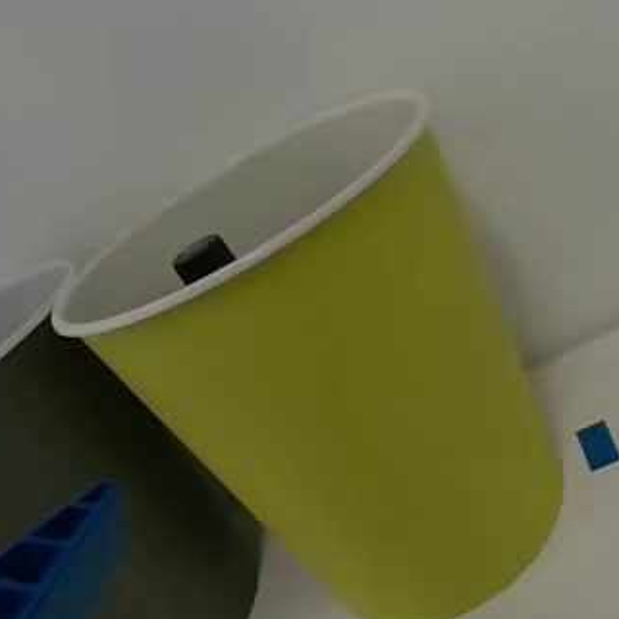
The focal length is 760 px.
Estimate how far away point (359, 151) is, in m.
0.44
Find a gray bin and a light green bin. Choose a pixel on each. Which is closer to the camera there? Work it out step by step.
Gray bin: pixel (155, 579), depth ≈ 40.4 cm
Light green bin: pixel (349, 427), depth ≈ 32.9 cm
Compare the depths: 32.9 < 40.4
Answer: light green bin
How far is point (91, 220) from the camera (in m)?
0.47
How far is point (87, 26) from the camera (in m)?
0.43
